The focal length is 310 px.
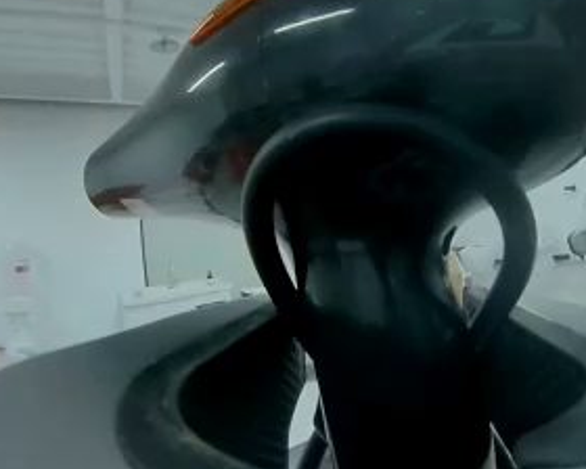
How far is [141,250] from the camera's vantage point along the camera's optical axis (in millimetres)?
3279

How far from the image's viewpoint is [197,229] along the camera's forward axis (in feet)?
11.724

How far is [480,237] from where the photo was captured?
4698 mm

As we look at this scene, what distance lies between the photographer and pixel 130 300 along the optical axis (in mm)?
2906

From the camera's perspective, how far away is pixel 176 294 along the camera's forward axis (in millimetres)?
3061

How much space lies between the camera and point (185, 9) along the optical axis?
6.384 ft

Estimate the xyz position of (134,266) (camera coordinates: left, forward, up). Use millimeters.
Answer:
(1548, 3241, -364)

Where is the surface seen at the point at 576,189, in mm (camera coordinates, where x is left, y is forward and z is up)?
(-3813, 3210, 373)

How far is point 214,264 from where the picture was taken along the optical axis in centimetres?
363.7

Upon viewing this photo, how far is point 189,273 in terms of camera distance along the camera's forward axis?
11.527 ft

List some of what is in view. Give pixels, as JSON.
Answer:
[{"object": "handle", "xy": [398, 438]}]
